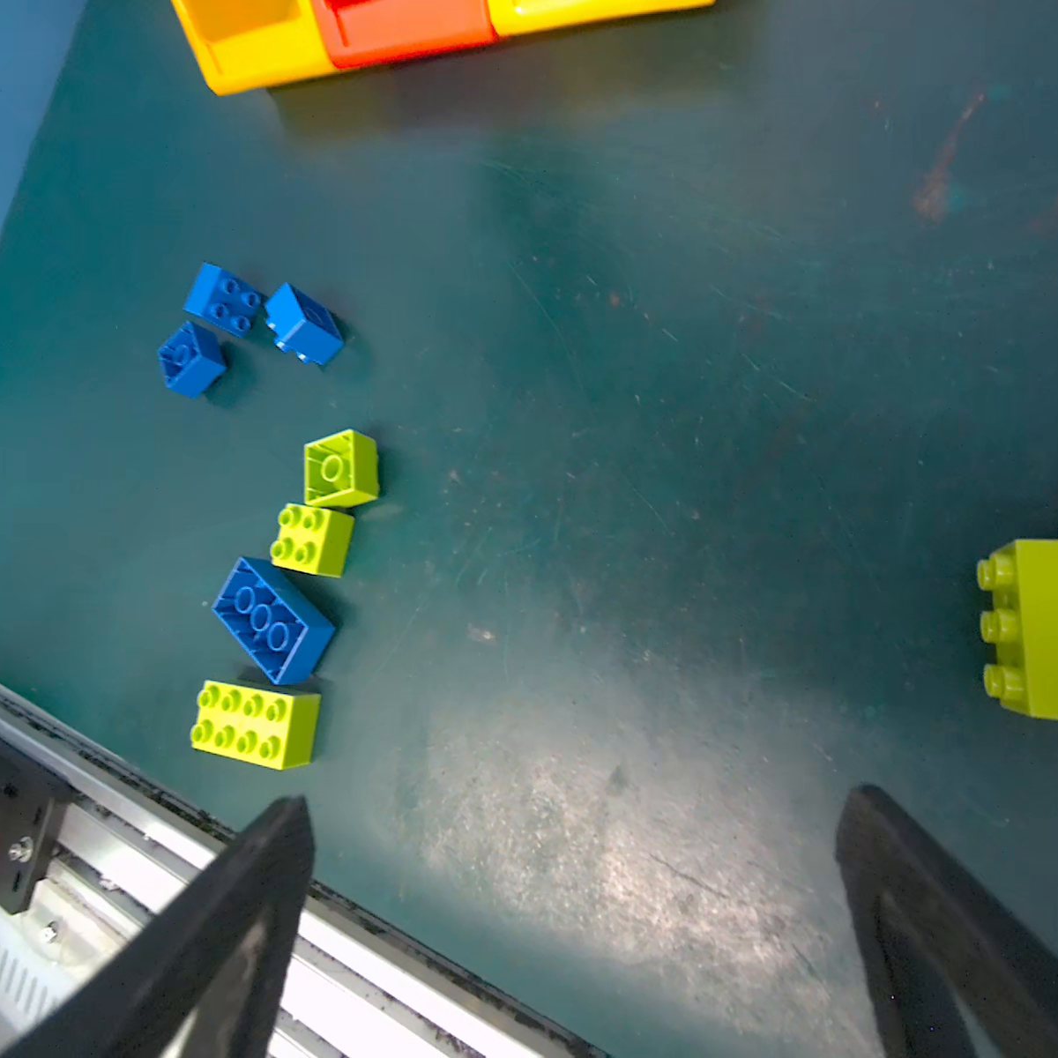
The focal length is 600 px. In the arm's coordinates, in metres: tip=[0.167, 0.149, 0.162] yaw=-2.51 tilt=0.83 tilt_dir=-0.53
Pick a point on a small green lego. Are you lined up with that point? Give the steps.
Small green lego: pixel (340, 460)
Going straight down, the gripper lands at: (703, 734)
Gap right in the picture ≈ -0.170 m
Gap up in the picture ≈ 0.120 m
Picture right, in the arm's axes = (cos(yaw), sin(yaw)) = (cos(-2.51), sin(-2.51)) = (-0.807, -0.590)
Picture up, in the arm's axes = (-sin(yaw), cos(yaw)) = (0.590, -0.807)
Move = gap right · picture right + gap up · picture up = -0.170 · (-0.807, -0.590) + 0.120 · (0.590, -0.807) = (0.208, 0.003) m
Goal = tip + move = (0.167, 0.149) + (0.208, 0.003) = (0.375, 0.152) m
Distance to move = √(0.208² + 0.003²) = 0.208 m
Lined up (within 0.02 m)? 0.208 ≥ 0.02, so no
